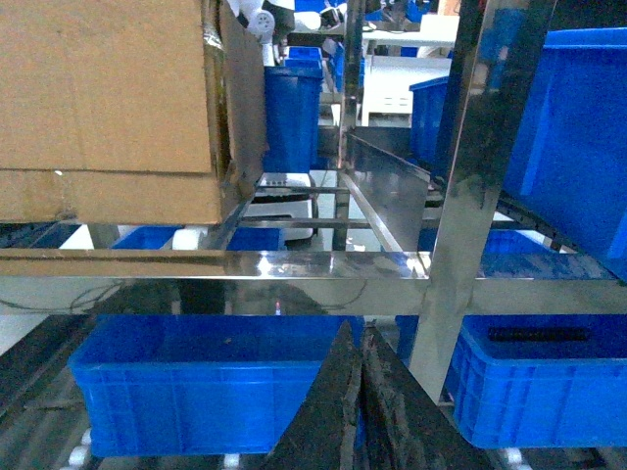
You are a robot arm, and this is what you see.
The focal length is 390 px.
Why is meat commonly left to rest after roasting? Resting allows the meat to retain more of its juices when it is carved.
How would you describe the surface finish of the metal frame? The metal frame has a smooth, shiny surface with visible reflections.
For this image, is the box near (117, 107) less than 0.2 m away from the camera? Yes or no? no
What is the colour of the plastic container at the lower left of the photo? Bright blue.
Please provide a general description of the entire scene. The photo shows an industrial setting with a shiny metal frame and several plastic containers on and around it. A large cardboard box stands at the upper left, and more containers are visible in the background. A dark, pointed object extends into view from the bottom edge.
